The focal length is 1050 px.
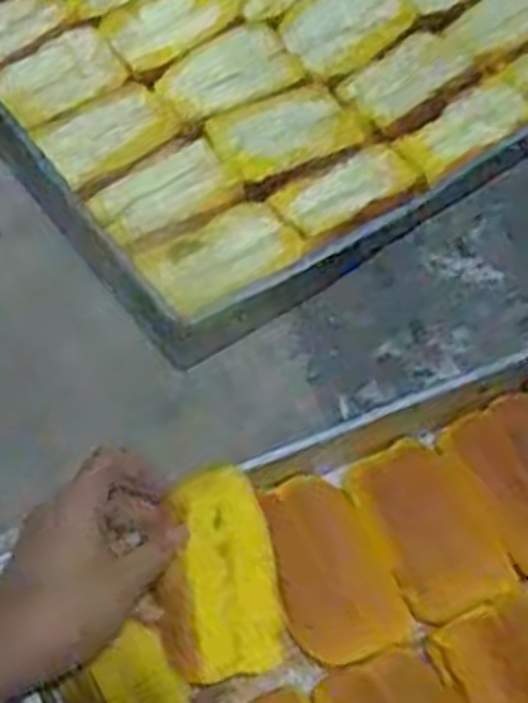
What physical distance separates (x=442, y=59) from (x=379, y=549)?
1.339 feet

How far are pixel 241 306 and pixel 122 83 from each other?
219mm

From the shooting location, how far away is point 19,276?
0.766m

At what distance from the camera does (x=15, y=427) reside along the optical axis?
2.350ft

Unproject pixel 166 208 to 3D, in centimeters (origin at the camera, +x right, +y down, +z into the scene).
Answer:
(-7.1, -10.4, 76.6)

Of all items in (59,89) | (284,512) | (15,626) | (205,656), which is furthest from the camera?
(59,89)

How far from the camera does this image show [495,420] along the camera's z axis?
69.2 centimetres

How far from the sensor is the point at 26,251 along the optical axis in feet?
2.537

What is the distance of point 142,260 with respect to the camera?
755 mm

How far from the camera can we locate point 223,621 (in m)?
0.585

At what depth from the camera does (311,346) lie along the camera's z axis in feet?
2.481

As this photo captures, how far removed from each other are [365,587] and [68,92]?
17.40 inches

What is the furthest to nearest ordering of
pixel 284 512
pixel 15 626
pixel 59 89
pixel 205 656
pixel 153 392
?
pixel 59 89 > pixel 153 392 > pixel 284 512 > pixel 205 656 > pixel 15 626

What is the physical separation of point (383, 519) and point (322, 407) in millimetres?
97

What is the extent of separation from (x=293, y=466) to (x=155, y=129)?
29.5 centimetres

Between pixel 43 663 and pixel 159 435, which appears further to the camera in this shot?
pixel 159 435

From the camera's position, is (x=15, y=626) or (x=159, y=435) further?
(x=159, y=435)

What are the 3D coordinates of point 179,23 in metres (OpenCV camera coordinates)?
(-0.070, -0.270, 0.868)

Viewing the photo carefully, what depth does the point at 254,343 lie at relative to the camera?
0.749 meters

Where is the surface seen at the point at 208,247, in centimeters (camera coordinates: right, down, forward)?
(-4.0, -7.4, 75.5)

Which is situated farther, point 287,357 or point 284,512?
point 287,357

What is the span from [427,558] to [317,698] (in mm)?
113

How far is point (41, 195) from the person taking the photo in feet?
2.557
